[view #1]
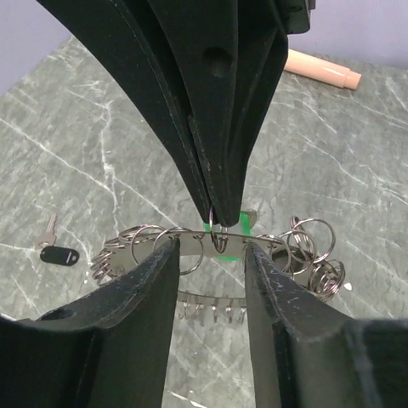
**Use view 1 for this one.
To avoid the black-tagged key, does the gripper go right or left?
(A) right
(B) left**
A

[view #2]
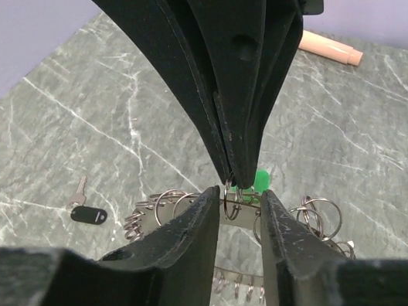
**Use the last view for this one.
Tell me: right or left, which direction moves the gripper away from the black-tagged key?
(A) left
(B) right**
B

